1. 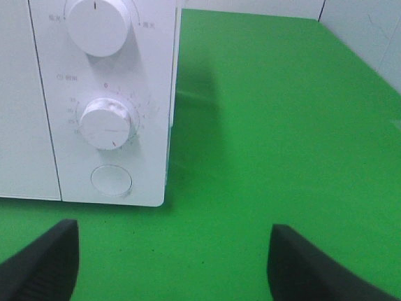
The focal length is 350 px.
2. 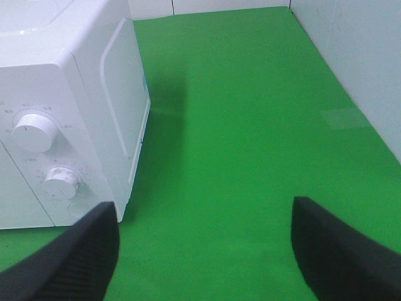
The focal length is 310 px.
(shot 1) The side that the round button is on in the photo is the left.
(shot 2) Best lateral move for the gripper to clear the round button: right.
